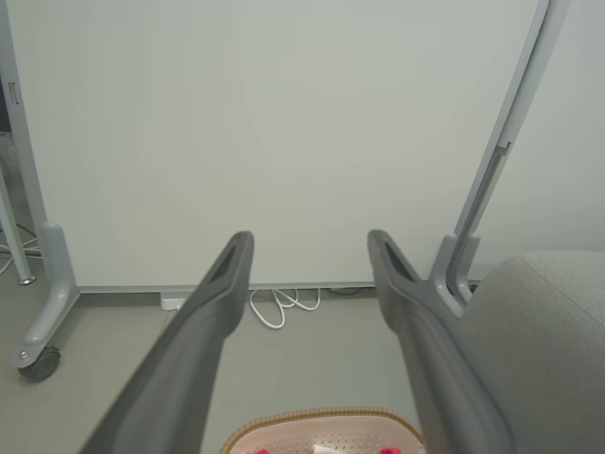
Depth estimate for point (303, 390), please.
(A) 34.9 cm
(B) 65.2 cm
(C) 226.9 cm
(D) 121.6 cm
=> (B) 65.2 cm
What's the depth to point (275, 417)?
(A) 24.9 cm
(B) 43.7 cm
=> (B) 43.7 cm
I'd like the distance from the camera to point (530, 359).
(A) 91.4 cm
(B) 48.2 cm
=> (B) 48.2 cm
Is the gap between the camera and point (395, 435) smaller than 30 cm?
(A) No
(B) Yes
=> (A) No
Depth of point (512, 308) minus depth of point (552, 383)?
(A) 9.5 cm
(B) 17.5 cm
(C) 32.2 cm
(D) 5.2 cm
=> (A) 9.5 cm
